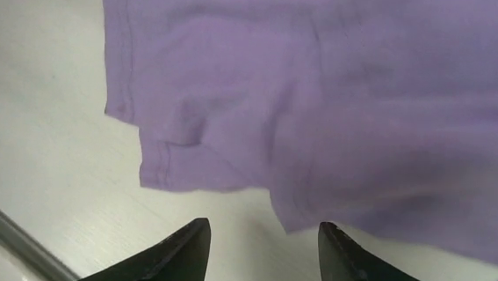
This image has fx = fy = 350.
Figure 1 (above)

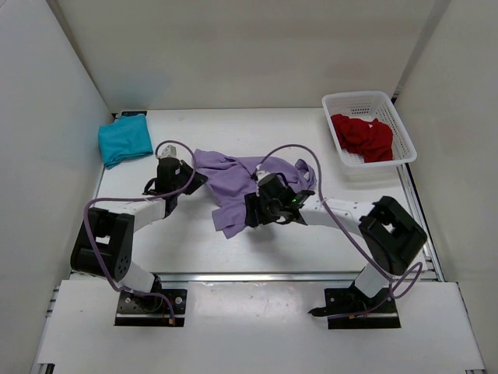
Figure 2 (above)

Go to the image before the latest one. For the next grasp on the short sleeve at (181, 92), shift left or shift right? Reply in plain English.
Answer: In the photo, the short sleeve at (181, 92) is found to the left of the gripper.
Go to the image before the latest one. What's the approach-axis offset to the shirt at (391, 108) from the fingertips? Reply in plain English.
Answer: The approach depth from the fingertips to the shirt at (391, 108) is about 0.040 meters.
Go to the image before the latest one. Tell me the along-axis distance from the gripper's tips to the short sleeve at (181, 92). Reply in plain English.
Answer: Along the gripper's pointing direction, the short sleeve at (181, 92) lies ahead of the fingertips by 0.075 meters.
